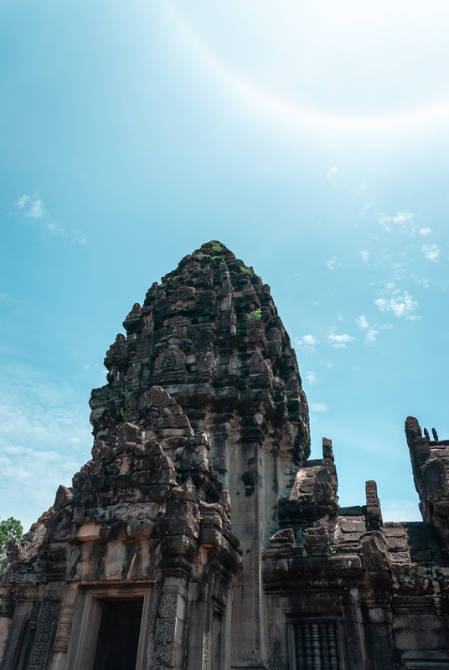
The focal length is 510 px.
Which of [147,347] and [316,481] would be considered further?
[147,347]

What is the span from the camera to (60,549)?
10242 millimetres

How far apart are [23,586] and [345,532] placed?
855cm

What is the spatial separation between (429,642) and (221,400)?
292 inches

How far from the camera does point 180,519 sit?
9680 mm

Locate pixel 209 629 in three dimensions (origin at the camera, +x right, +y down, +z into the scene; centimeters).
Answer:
(-28, 560, 973)

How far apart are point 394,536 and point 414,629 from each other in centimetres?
262

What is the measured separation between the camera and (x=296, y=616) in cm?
1190

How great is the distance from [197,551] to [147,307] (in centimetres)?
1083

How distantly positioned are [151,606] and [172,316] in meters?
10.1

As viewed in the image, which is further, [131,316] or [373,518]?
[131,316]

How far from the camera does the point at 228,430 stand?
14031 mm

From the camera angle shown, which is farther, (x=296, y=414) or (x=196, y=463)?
(x=296, y=414)

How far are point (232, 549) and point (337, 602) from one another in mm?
2809

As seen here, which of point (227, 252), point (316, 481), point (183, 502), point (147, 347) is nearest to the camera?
point (183, 502)

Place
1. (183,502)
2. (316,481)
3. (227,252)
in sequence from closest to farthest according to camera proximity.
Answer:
(183,502) < (316,481) < (227,252)

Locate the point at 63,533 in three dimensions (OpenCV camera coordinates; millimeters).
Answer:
(-3274, 4022, 10375)

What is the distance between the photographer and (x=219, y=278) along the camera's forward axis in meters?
18.9

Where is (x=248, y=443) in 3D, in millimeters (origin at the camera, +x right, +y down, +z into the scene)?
(648, 2946, 13875)

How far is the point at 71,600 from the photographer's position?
995cm

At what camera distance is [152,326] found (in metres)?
17.8

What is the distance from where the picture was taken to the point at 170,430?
12141 millimetres

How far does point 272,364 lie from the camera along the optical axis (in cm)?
1719
